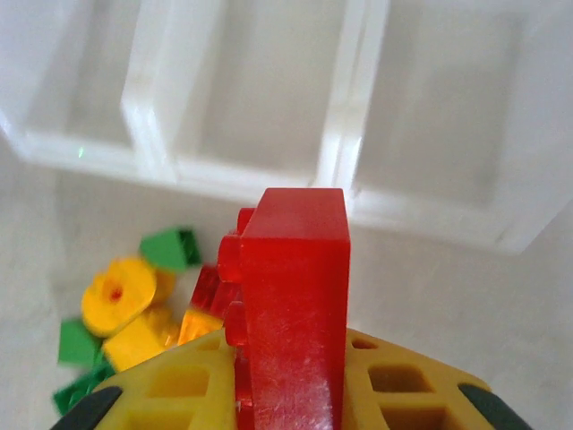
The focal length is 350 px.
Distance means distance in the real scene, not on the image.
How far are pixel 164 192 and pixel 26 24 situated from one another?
15.0 centimetres

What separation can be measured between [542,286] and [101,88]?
370 millimetres

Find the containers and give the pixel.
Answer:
(345, 134)

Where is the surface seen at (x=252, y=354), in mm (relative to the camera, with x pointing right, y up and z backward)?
(-6, -26, -67)

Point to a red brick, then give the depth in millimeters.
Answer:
(295, 269), 61 millimeters

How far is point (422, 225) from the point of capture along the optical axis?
0.22 meters

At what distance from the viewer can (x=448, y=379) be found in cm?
6.4

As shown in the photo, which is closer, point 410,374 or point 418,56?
point 410,374

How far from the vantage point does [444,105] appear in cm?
25.2

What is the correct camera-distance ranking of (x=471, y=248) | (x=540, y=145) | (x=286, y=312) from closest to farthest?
1. (x=286, y=312)
2. (x=540, y=145)
3. (x=471, y=248)

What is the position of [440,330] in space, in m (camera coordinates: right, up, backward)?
(0.112, -0.081, -0.247)

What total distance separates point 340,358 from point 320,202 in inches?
1.29

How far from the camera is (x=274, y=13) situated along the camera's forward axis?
0.27 metres

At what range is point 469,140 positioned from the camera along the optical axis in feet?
0.82

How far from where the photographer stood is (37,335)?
0.964ft

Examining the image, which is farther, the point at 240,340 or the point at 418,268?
the point at 418,268

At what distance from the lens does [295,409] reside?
0.07 m

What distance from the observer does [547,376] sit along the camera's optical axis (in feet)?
0.77

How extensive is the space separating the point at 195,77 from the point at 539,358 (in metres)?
0.30
